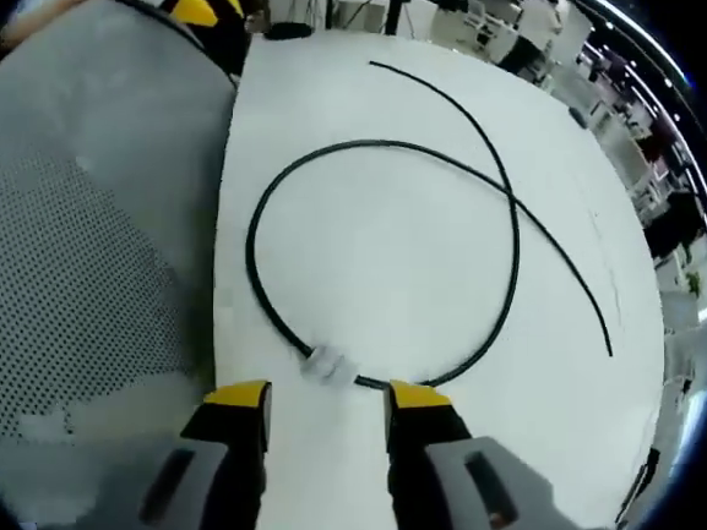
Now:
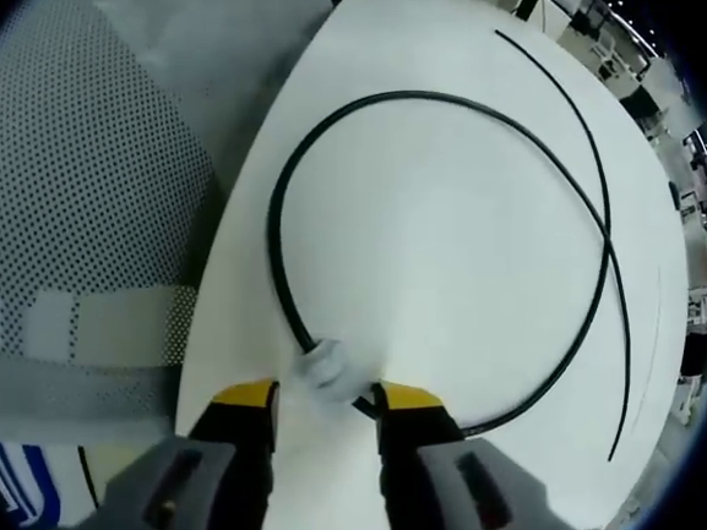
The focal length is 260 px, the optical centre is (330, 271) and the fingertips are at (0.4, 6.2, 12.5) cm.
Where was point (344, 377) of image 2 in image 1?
[336, 365]
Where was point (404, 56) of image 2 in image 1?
[307, 117]
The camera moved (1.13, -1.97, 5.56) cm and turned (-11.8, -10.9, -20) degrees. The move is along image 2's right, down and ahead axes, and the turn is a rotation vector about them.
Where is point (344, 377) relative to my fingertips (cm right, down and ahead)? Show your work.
Match in image 1: (336, 365)
Lens distortion: small
Corrected for the turn = (336, 365) rotated by (11.8, 10.9, 20) degrees = (361, 314)
Shift in y = 314 - 377 = -63 px
Pixels from centre = 314 - 271 = 43 px
Depth = (focal length × move down - pixels from centre × move ahead) / shift = (260 × (-1.97) - 43 × 5.56) / (-63) = (-512.2 - 239.08) / (-63) = -751.28 / (-63) = 11.9 cm
Right of the camera ≈ 0.7 cm
Down from the camera ≈ 5.2 cm
Offset = (right, down, depth) - fingertips = (0.7, 5.2, 11.9) - (0.4, 6.2, 12.5) = (0.3, -1.0, -0.6) cm
Between the fingers? maybe
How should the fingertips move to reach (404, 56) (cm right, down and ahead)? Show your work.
Match in image 1: (307, 117)
Lens distortion: too large to triangulate
Depth ≈ 15.7 cm
Right of the camera ≈ 6.3 cm
Down from the camera ≈ -18.3 cm
Offset = (right, down, depth) - fingertips = (6.3, -18.3, 15.7) - (0.4, 6.2, 12.5) = (5.9, -24.5, 3.2) cm
Between the fingers? no
